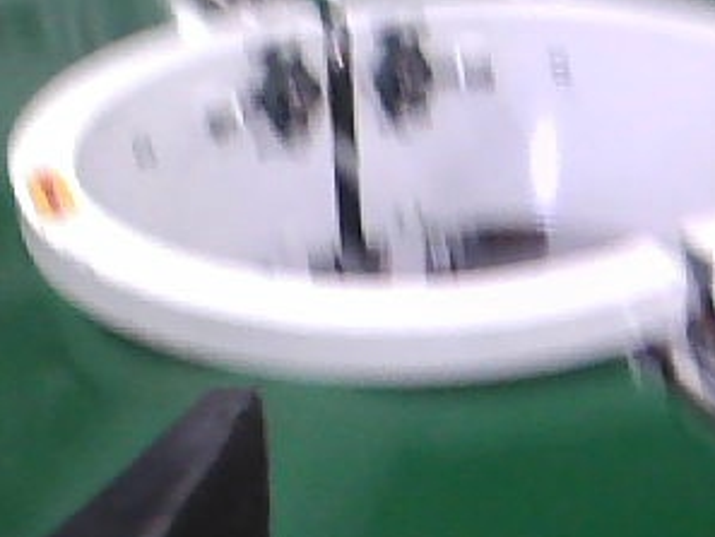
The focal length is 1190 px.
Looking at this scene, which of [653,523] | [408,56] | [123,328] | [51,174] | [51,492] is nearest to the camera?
[653,523]

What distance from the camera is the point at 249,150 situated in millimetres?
1084

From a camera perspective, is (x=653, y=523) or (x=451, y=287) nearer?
(x=653, y=523)

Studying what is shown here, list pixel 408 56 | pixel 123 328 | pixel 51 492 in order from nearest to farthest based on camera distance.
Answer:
1. pixel 51 492
2. pixel 123 328
3. pixel 408 56

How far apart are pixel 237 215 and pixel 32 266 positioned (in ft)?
0.99

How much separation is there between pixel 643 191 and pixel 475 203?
176mm

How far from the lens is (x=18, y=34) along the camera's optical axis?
1193mm

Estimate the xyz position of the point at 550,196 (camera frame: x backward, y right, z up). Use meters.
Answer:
(-1.157, 0.190, 0.070)

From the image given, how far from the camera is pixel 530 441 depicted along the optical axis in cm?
60.8

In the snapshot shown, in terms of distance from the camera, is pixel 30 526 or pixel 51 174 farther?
pixel 51 174

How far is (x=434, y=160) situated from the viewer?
1.18 meters

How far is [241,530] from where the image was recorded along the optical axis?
0.12 m

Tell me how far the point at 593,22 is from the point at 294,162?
31.1 centimetres

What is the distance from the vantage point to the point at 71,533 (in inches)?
3.94

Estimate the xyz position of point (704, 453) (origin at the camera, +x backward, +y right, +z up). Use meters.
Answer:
(-0.595, 0.175, -0.094)

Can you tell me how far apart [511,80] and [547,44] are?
0.164 feet

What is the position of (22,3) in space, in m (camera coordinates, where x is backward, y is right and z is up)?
(-1.284, -0.348, 0.280)

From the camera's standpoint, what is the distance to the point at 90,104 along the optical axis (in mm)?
928

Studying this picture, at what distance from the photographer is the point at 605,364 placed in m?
0.66

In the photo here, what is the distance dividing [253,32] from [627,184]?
0.38m

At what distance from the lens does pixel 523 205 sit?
117.2 cm

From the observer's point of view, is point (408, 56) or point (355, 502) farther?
point (408, 56)
